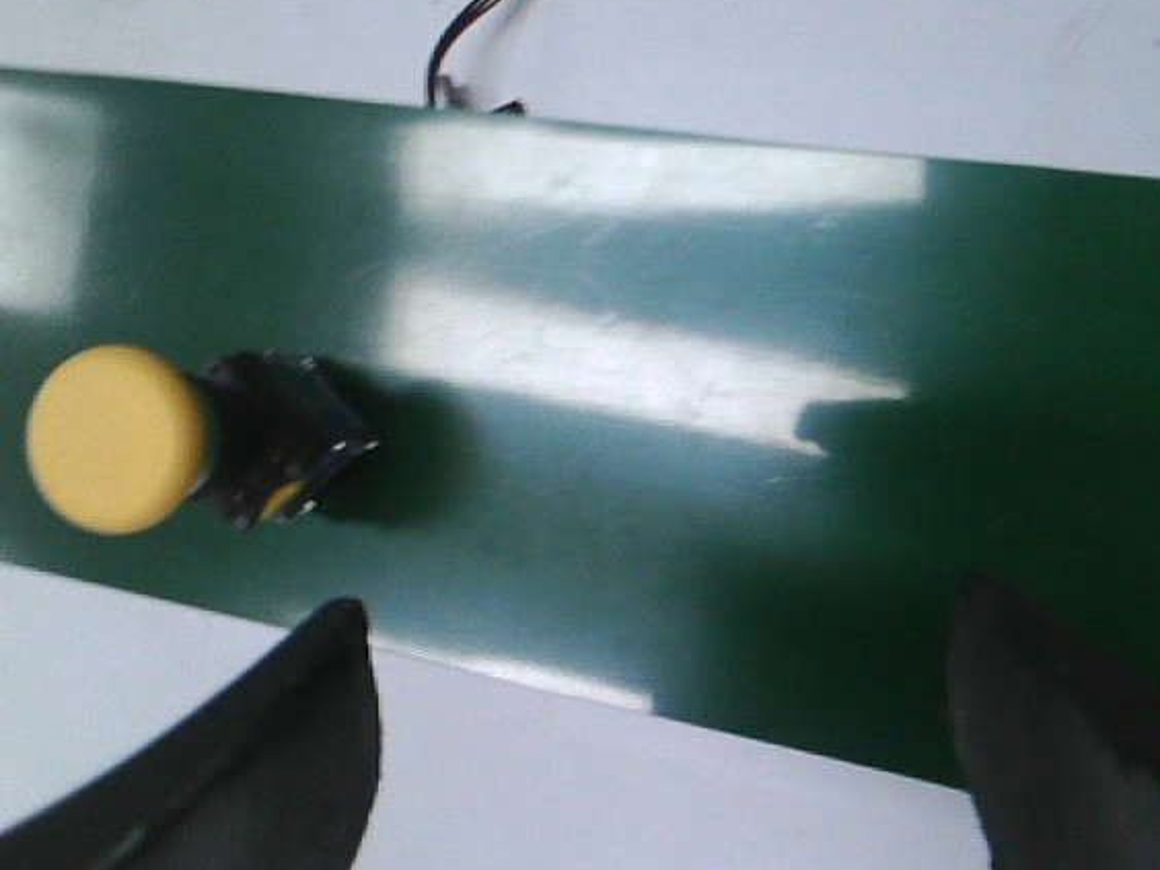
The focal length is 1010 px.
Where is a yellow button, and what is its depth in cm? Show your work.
Location: (116, 422)
Edge pixels: (116, 346), (116, 533)
Apparent span = 533 - 346 = 187 px
Actual span: about 3.6 cm
Depth = focal length * actual span / apparent span = 1010 * 3.6 / 187 = 19.4 cm
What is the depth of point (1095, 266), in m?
0.232
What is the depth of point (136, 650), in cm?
36.3
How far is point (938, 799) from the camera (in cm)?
30.3
